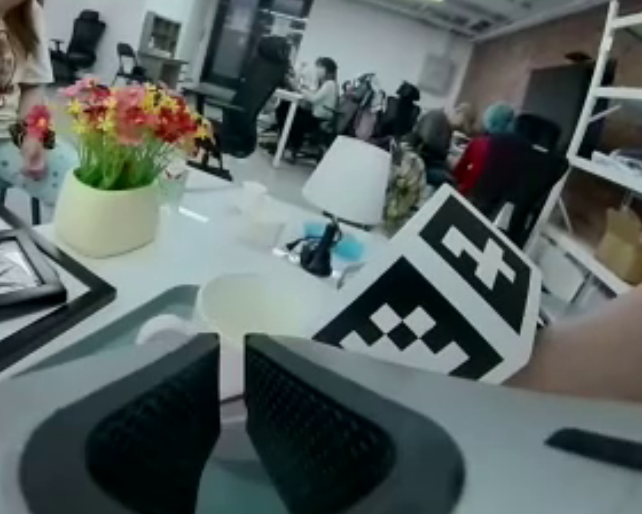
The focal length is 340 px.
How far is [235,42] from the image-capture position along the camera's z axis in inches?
173.24

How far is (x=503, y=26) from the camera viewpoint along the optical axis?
4.15m

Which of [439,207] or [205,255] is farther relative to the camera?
[205,255]

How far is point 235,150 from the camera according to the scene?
2020 mm

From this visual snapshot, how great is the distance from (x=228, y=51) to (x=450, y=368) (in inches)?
216.00

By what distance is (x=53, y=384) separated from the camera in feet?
0.23

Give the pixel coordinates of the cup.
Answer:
(264, 313)

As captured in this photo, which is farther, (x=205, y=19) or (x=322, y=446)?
(x=205, y=19)

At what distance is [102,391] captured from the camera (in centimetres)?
7.1

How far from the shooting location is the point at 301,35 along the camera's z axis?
14.825 feet

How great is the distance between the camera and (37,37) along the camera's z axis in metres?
0.59

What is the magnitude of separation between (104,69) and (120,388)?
5036 millimetres

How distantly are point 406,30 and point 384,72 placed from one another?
764 mm

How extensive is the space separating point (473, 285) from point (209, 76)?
18.089 feet

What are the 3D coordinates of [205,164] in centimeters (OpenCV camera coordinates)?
(-74.0, -58.9, 209.6)

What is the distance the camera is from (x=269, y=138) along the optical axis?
137.92 inches

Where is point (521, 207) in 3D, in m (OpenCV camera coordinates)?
(1.189, -0.240, 2.003)

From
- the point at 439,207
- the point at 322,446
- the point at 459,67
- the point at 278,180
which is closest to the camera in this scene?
the point at 322,446
